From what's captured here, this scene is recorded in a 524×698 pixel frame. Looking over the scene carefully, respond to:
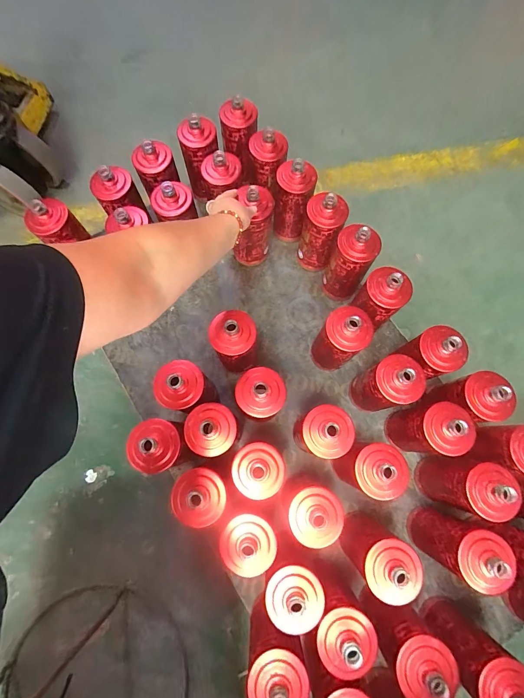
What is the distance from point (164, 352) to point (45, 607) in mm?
618

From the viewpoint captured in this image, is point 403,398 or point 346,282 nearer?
point 403,398

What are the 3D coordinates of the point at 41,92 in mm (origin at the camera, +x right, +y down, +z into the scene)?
(-692, -808, 996)

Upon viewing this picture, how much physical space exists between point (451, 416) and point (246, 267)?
1.827ft

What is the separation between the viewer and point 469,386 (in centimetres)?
55.2

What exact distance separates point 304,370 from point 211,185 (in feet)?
1.507

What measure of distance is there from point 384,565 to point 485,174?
4.018 ft

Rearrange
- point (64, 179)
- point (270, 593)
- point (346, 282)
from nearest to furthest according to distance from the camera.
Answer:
point (270, 593), point (346, 282), point (64, 179)

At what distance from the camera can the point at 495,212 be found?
1.044 metres

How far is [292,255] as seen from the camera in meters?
0.822

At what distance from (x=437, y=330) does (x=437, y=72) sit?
1.155 meters

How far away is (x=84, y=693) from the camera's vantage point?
664 millimetres

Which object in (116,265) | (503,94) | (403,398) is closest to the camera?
(116,265)

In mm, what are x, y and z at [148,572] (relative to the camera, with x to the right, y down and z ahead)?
(-258, 507, 720)

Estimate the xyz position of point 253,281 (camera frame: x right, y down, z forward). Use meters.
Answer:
(-0.022, -0.171, 0.798)

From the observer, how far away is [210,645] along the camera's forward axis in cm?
68.6

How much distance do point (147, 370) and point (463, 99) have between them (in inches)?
59.32

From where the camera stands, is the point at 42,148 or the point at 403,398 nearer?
the point at 403,398

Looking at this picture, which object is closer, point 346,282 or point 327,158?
point 346,282

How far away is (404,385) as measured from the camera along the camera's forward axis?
53.4 centimetres

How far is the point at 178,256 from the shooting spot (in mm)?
353

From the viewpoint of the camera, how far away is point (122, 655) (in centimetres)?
68.6

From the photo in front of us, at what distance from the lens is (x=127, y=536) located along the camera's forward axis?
0.742 m
